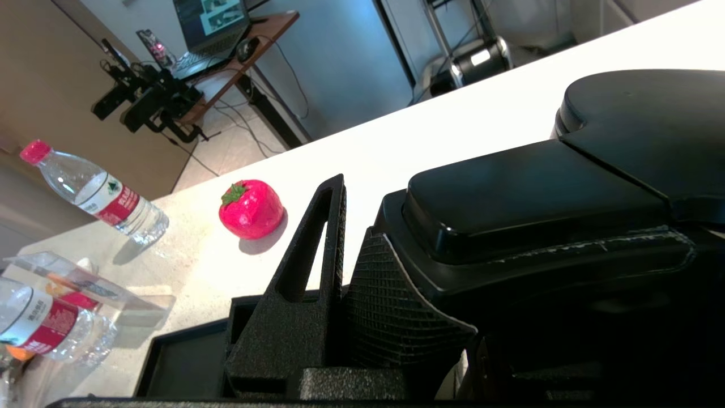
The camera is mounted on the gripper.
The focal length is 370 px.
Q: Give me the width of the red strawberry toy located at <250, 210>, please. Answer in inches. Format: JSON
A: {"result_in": 3.1}
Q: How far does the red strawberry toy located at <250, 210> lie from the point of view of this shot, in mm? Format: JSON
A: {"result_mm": 448}
